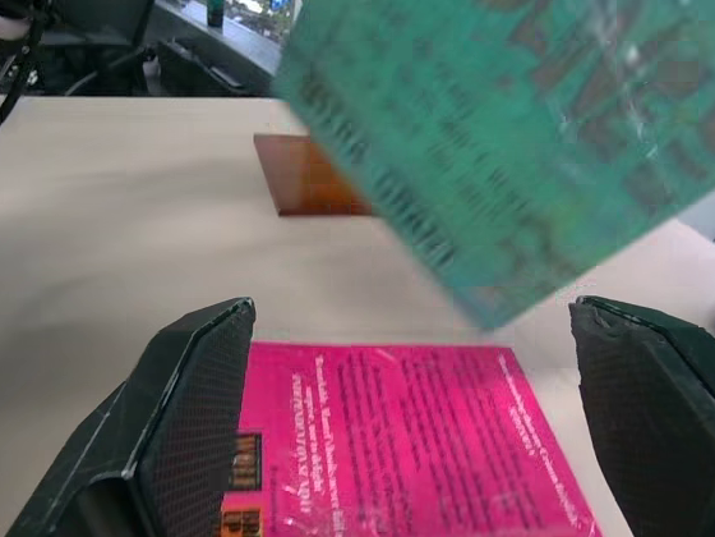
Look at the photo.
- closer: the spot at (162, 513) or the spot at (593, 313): The spot at (162, 513)
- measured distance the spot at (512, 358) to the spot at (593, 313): 24.7 centimeters
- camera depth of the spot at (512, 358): 33.0 centimeters
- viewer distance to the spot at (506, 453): 26.9 centimeters
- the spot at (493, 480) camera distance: 25.3 centimeters
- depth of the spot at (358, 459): 25.0 centimeters
